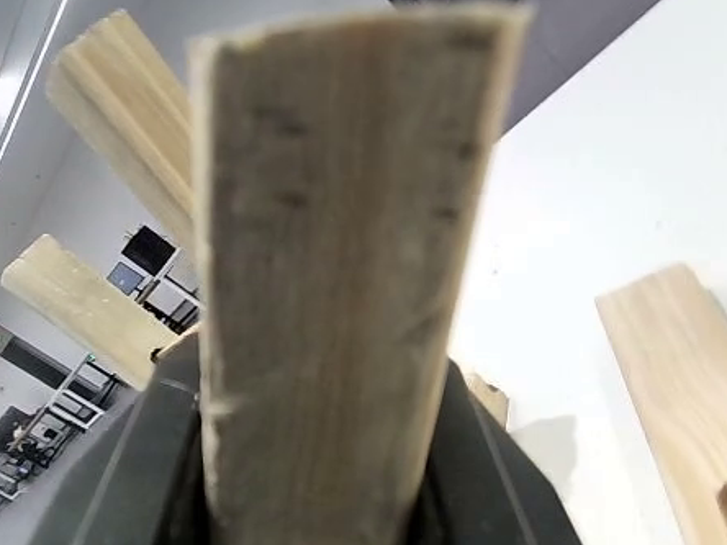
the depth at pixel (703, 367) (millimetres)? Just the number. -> 178
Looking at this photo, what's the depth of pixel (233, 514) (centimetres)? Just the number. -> 5.7
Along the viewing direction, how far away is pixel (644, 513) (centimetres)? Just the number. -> 16.7
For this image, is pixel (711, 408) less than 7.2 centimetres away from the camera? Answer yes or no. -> No.
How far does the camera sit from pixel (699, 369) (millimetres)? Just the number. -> 178
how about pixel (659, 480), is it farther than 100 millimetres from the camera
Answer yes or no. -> Yes.
